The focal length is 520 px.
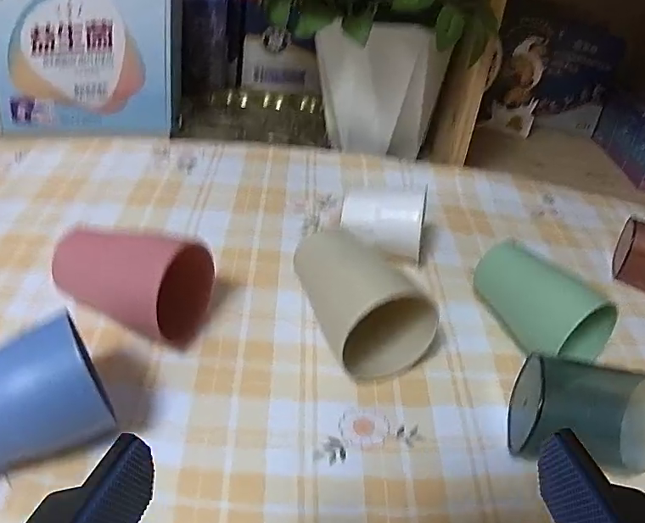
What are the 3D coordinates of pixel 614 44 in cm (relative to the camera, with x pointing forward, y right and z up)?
(73.9, 49.2, 38.0)

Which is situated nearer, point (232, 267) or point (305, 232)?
point (232, 267)

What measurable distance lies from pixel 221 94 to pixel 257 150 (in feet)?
0.775

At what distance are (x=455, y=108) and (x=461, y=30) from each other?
12.4cm

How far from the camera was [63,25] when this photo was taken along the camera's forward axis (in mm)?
550

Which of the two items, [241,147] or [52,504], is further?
[241,147]

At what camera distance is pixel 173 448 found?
27.9 cm

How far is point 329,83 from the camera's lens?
580mm

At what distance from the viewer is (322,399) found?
0.321 metres

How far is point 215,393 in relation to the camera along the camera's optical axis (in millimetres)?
314

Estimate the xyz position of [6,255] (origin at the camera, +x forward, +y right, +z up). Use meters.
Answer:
(0.392, -0.273, 0.009)

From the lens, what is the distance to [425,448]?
0.298 meters

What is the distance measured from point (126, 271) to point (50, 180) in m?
0.263

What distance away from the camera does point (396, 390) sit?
332 millimetres

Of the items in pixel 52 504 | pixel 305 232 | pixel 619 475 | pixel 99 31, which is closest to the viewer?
pixel 52 504

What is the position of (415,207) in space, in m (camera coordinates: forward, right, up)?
(0.404, 0.072, 0.043)

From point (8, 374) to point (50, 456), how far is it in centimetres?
6.3

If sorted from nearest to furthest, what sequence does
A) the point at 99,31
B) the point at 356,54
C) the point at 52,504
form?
1. the point at 52,504
2. the point at 356,54
3. the point at 99,31

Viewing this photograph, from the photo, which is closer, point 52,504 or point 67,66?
point 52,504

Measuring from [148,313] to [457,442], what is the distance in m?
0.205

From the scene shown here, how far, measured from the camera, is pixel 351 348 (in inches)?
13.58

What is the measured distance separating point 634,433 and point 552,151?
609 millimetres

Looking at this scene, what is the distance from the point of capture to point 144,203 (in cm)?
47.1
